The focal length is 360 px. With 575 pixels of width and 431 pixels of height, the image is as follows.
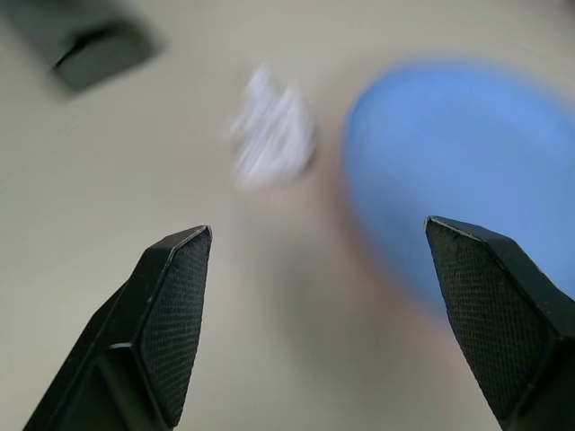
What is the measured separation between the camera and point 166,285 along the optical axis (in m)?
0.068

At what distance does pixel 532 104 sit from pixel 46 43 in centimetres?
34.2

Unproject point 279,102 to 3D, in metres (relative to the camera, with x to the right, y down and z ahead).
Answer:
(-0.003, -0.070, 0.222)

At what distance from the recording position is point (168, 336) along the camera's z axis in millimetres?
67

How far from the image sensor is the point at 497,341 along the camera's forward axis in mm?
69

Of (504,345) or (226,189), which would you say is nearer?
(504,345)

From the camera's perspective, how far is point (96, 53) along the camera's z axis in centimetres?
23.3

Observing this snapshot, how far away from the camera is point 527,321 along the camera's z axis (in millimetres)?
61

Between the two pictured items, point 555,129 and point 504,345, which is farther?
point 555,129

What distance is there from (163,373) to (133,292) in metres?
0.016

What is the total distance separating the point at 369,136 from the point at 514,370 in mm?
178

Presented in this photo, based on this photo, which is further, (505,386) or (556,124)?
(556,124)

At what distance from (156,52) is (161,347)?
0.236 metres

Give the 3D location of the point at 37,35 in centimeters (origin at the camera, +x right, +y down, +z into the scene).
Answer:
(-16.2, -11.7, 22.9)

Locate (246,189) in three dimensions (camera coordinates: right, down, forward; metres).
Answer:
(-0.023, -0.015, 0.214)

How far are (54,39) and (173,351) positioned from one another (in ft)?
0.821

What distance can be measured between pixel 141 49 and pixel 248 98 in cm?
8.2

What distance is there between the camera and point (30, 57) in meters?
0.225

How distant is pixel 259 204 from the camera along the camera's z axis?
21.0 cm

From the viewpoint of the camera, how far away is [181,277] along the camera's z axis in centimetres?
7.5

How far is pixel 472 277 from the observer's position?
7.8cm
